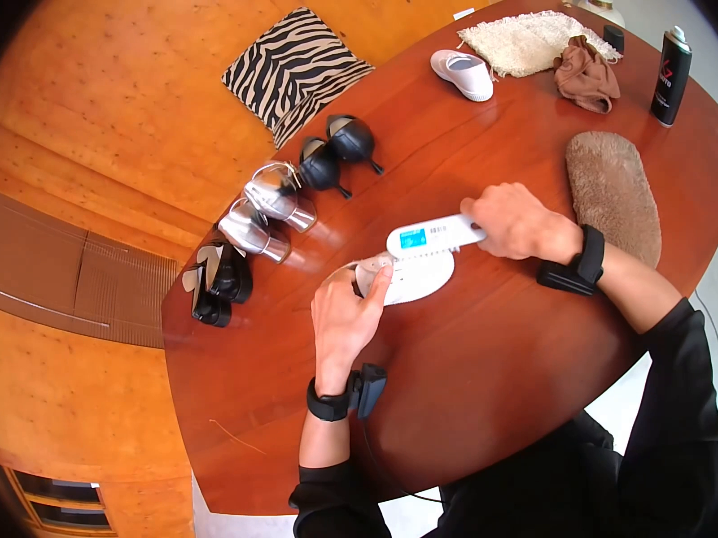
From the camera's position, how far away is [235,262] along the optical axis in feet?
1.655

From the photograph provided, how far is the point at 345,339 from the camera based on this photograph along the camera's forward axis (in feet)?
0.844

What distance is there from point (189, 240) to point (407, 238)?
189.5cm

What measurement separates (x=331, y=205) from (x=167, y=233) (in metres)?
1.732

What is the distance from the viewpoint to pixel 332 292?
0.280 metres

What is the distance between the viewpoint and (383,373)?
0.294 meters

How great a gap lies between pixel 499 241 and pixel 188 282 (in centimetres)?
59.9

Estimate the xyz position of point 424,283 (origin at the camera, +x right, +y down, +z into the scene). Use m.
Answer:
(0.080, 0.018, 0.332)

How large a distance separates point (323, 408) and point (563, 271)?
282 mm

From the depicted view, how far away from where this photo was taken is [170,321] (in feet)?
2.337

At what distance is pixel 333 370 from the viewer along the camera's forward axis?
0.836 feet

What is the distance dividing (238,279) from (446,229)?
0.399 m

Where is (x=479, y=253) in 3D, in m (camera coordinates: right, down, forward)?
(0.150, -0.020, 0.319)

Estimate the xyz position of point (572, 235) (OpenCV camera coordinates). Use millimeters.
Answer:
(192, -31, 192)

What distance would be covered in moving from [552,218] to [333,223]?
0.345 m

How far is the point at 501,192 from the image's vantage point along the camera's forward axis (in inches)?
9.48

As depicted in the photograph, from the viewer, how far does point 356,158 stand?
0.369 metres

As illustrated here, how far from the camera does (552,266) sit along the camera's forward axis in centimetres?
22.8
